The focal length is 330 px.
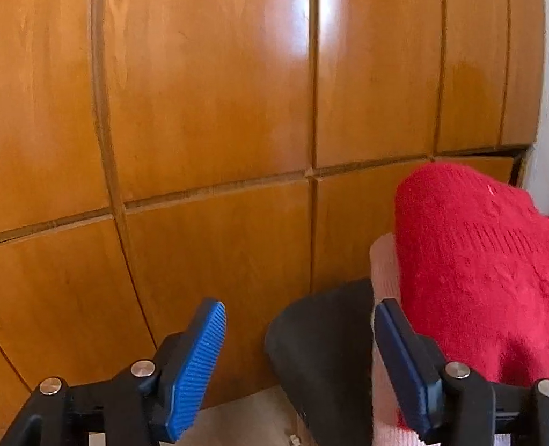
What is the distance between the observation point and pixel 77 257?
462mm

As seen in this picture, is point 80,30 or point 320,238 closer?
point 80,30

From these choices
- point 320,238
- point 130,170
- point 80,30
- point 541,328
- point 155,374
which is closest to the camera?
point 155,374

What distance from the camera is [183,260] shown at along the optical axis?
545 mm

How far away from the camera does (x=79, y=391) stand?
0.07 meters

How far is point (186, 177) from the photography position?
1.595ft

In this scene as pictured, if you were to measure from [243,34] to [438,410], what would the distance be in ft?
1.61

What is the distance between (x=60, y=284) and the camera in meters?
0.46

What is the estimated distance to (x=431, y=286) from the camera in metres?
0.17

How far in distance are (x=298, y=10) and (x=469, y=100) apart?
554 mm

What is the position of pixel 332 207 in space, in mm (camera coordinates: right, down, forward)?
(115, -29, 644)

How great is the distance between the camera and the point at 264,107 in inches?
19.34

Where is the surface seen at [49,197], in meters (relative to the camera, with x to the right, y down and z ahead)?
(-0.334, -0.035, 0.406)

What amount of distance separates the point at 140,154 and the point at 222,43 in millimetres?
198

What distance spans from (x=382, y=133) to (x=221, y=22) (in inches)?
14.92

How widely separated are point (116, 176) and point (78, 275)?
0.18m

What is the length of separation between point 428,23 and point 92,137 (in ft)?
2.22

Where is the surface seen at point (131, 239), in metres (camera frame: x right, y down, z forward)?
(-0.226, 0.026, 0.490)

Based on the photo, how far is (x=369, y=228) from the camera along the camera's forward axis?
2.366ft

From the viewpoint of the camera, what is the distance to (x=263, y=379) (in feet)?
2.60

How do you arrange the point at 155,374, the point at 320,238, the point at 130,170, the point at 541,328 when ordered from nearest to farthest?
1. the point at 155,374
2. the point at 541,328
3. the point at 130,170
4. the point at 320,238

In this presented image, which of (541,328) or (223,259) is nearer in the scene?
(541,328)
